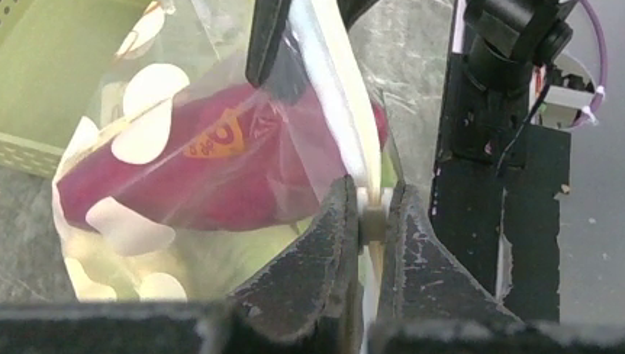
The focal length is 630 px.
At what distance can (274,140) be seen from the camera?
179 mm

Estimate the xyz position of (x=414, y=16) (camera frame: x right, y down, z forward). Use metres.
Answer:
(0.106, -0.167, 0.634)

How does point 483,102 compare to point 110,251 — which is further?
point 483,102

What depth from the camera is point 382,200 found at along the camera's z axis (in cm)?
13.2

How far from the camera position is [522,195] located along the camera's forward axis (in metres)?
0.54

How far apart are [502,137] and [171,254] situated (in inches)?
16.45

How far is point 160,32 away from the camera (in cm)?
19.7

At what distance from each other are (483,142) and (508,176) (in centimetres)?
3.8

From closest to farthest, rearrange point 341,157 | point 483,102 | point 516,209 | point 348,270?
point 348,270, point 341,157, point 516,209, point 483,102

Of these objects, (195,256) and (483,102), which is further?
(483,102)

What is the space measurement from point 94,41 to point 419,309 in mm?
590

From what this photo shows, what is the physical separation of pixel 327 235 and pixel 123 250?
125 millimetres

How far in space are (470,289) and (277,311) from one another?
2.6cm

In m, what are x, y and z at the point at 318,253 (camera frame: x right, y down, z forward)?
(0.001, 0.012, 0.101)

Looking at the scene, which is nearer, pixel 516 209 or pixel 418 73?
pixel 516 209

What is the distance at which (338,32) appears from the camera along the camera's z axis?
13.3cm

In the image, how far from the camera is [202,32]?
0.19 metres

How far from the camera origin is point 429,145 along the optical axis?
57.0cm

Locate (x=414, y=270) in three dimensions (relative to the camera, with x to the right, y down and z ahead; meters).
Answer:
(0.015, 0.014, 0.092)

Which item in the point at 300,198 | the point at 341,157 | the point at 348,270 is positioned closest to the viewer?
the point at 348,270

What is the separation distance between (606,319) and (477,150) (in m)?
0.18

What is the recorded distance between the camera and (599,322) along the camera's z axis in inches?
19.55

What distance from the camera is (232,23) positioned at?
187 mm
